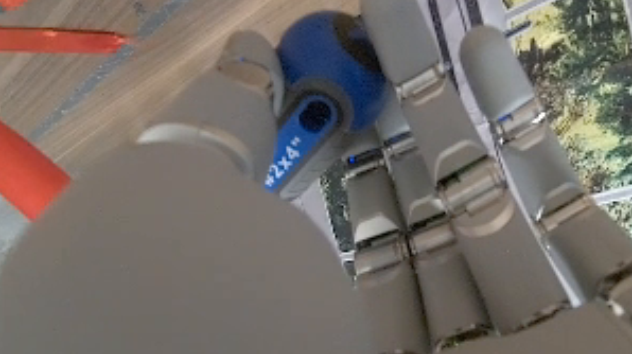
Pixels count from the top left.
[INFO] sensor-to-pixel <73, 107> distance (millimetres): 600
[INFO] pixel <575, 166> camera depth (millimetres): 462
[INFO] distance from camera to pixel <450, 41> (millimetres): 538
[INFO] distance from pixel <115, 136> to pixel <575, 166> (millimetres): 676
[INFO] pixel <599, 83> range from camera (millimetres): 439
[INFO] pixel <486, 18> → pixel <599, 83> length (millimetres): 137
